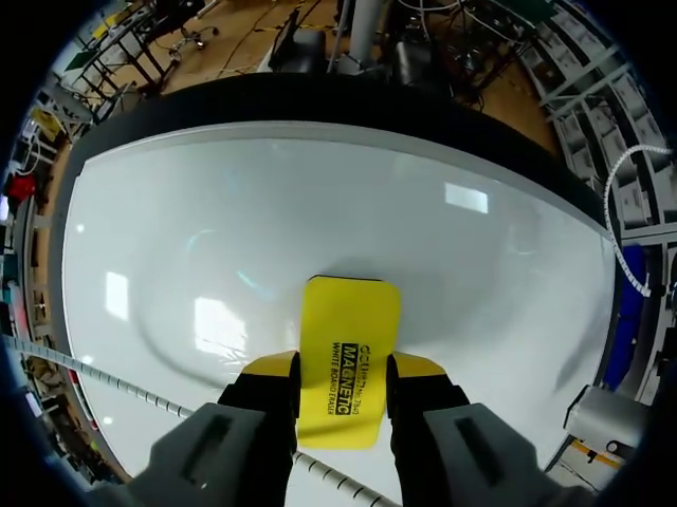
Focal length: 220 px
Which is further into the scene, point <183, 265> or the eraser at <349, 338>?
Point <183, 265>
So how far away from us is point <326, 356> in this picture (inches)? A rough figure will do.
Approximately 4 in
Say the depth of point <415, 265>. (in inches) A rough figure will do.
Approximately 5 in
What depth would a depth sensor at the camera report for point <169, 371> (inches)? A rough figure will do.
Approximately 5 in
